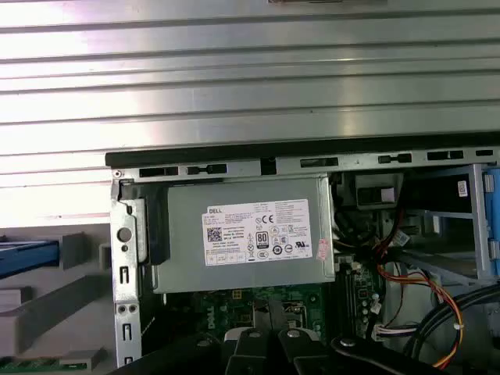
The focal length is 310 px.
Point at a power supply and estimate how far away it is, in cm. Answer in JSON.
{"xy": [241, 233], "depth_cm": 22.3}
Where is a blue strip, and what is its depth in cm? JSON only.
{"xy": [28, 256], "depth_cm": 28.9}
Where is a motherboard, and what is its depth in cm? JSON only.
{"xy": [235, 308], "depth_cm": 35.7}
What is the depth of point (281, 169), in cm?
21.6
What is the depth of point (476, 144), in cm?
21.8
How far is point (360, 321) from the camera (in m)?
0.354
